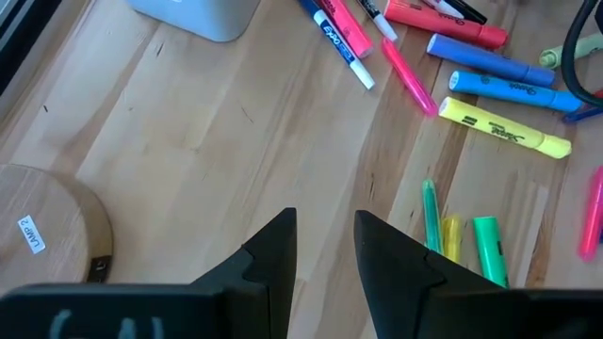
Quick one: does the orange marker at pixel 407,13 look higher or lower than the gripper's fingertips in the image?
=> Higher.
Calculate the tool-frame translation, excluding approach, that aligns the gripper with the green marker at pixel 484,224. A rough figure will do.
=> Right: 6 inches, down: 3 inches.
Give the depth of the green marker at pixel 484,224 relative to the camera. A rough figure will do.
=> Approximately 10 inches.
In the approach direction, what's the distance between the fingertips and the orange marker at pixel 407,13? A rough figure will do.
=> Approximately 9 inches.
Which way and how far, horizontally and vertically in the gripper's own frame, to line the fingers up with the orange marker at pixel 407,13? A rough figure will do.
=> Right: 3 inches, up: 4 inches.
